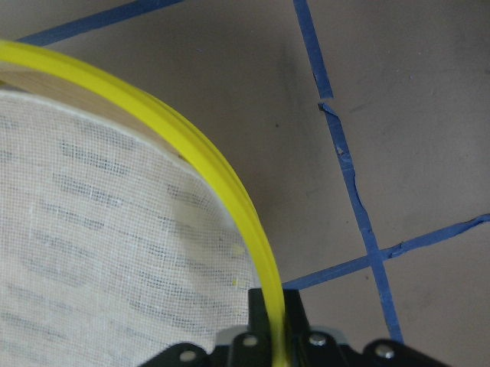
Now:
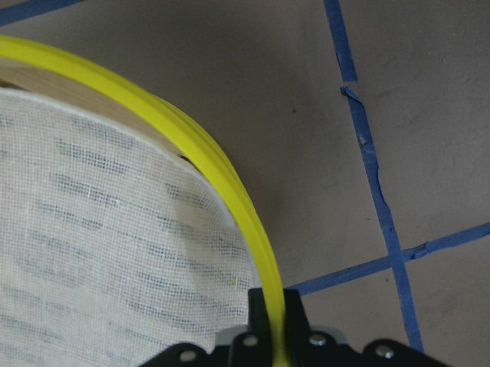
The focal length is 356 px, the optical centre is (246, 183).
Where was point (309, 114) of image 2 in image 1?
[290, 128]
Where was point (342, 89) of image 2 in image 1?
[320, 104]
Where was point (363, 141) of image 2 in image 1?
[340, 151]
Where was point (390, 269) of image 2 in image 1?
[370, 267]
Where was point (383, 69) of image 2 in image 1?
[356, 86]
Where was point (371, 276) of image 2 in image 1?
[352, 274]
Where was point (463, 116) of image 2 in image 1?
[431, 126]
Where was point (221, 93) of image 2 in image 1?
[211, 111]
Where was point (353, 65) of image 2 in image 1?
[329, 83]
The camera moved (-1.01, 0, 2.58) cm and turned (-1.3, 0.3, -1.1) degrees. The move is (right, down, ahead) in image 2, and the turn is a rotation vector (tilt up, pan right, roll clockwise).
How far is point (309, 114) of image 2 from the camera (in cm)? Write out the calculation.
Same point in image 1: (290, 128)
Lens distortion: small
Corrected for the turn = (290, 128) rotated by (1.3, -0.3, 1.1) degrees = (289, 121)
Parallax in x = 289 - 309 = -20 px
Pixels from centre = 289 - 246 = 43 px
Depth = (focal length · move right - pixels from centre · move ahead) / parallax = (356 · (-1.01) - 43 · 2.58) / (-20) = (-359.56 - 110.94) / (-20) = -470.5 / (-20) = 23.5 cm
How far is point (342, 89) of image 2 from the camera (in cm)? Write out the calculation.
Same point in image 1: (320, 104)
Lens distortion: small
Corrected for the turn = (320, 104) rotated by (1.3, -0.3, 1.1) degrees = (320, 97)
Parallax in x = 320 - 342 = -22 px
Pixels from centre = 320 - 246 = 74 px
Depth = (focal length · move right - pixels from centre · move ahead) / parallax = (356 · (-1.01) - 74 · 2.58) / (-22) = (-359.56 - 190.92) / (-22) = -550.48 / (-22) = 25.0 cm
